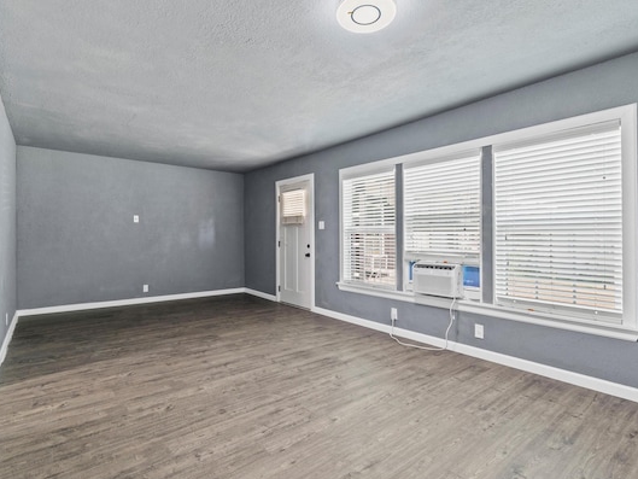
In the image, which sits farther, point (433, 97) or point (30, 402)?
point (433, 97)

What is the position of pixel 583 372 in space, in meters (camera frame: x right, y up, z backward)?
(2.08, -1.04, -2.86)

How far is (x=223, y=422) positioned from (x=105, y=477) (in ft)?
2.28

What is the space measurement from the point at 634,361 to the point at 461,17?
2669mm

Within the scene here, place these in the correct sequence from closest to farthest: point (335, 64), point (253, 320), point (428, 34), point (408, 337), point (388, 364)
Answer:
point (428, 34), point (335, 64), point (388, 364), point (408, 337), point (253, 320)

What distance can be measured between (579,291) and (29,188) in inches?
271

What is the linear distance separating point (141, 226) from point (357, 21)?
546 centimetres

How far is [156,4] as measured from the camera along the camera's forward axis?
205cm

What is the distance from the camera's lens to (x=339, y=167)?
16.8 feet

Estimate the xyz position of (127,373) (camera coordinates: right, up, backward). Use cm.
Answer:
(-167, -117, -320)

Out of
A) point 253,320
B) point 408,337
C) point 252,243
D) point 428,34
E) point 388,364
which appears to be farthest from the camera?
point 252,243

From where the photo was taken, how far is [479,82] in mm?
3092

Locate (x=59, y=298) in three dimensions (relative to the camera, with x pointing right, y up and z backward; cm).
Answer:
(-397, -90, -563)

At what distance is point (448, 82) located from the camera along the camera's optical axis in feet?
10.2

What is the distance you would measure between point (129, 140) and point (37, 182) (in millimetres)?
1740

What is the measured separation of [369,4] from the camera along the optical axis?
6.55 ft

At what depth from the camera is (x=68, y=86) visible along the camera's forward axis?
318 cm

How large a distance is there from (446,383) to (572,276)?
132 centimetres

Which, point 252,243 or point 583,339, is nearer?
point 583,339

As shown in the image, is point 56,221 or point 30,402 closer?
point 30,402

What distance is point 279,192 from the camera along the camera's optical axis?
21.1 ft

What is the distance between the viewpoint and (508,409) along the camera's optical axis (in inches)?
99.2

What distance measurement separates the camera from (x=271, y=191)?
263 inches
